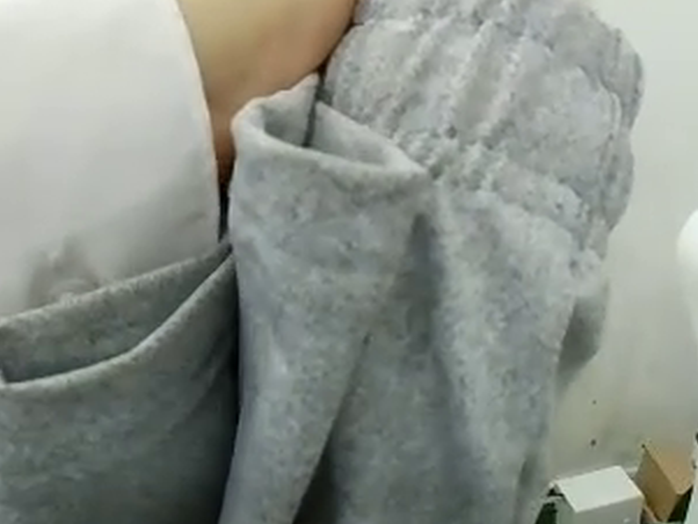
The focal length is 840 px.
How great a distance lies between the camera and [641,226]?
1844 millimetres

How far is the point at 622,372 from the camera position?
1948mm

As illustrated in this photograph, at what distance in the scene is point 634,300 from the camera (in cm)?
189.5

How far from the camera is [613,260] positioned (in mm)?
1861

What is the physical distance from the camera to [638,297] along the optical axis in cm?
189.8

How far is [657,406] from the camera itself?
1.994m
